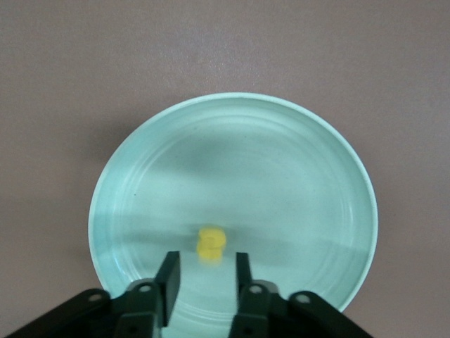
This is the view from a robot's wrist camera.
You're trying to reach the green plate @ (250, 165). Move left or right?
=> The green plate? right.
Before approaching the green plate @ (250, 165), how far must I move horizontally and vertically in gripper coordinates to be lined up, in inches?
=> It's 1.1 inches right and 2.3 inches up.
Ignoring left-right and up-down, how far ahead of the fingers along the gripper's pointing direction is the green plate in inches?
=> 1.5 inches more.
